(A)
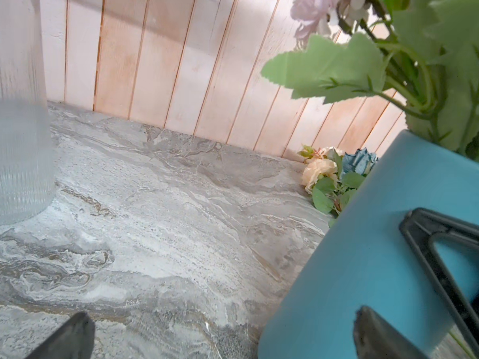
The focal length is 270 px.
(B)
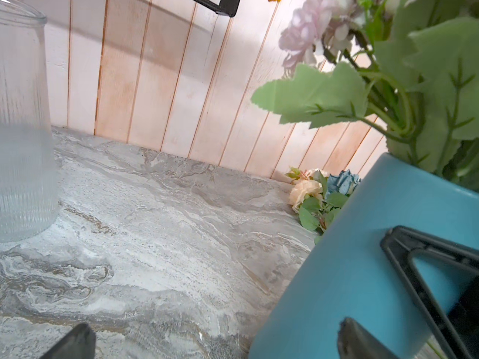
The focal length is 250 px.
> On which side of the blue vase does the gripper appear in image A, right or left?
Left
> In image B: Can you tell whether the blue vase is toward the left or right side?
Right
